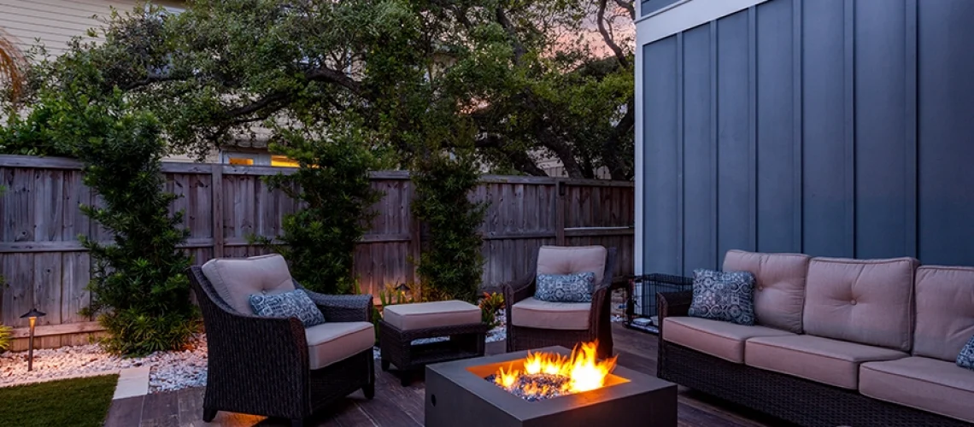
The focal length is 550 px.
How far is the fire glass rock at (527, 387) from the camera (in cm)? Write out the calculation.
Endpoints: (485, 379), (569, 380)
Real span: about 38.0 cm
Apparent span = sqrt((569 - 485)^2 + (380 - 379)^2) = 84 px
Depth = focal length * real span / apparent span = 550 * 38.0 / 84 = 248.8 cm
